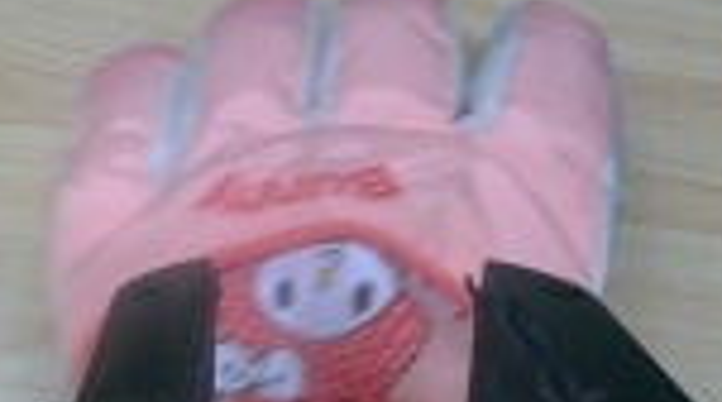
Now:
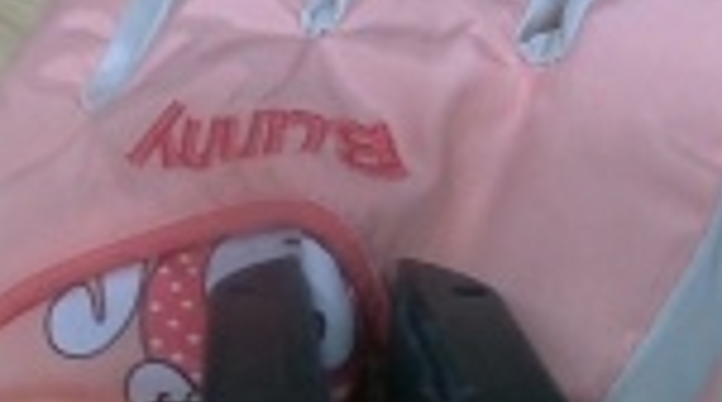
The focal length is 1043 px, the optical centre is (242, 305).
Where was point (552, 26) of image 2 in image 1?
moved
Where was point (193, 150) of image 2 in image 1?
moved
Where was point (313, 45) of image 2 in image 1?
moved
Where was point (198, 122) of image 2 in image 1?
moved
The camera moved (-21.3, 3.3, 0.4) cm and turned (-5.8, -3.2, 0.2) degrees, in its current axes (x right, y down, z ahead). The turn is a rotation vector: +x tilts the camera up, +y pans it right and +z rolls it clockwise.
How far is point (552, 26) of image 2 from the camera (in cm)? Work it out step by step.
Match in image 1: it moved, so can't triangulate
Estimated depth ≈ 12.6 cm
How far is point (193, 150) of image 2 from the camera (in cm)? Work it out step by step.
Match in image 1: it moved, so can't triangulate
Estimated depth ≈ 12.4 cm
